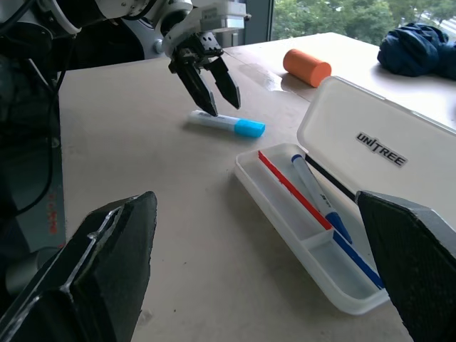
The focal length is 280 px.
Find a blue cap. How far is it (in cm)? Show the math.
Pixel: (244, 127)
Opposite edges: (234, 125), (263, 131)
Size in pixels = √((263 − 234)² + (131 − 125)²) = 30 px
True size ≈ 4.1 cm
Distance = focal length × true size ÷ size in pixels = 280 × 4.1 ÷ 30 = 38.3 cm
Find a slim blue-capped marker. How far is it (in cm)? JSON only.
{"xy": [322, 203], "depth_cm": 27.9}
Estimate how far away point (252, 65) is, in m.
0.614
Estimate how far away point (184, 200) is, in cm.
29.6
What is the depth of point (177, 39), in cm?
34.7
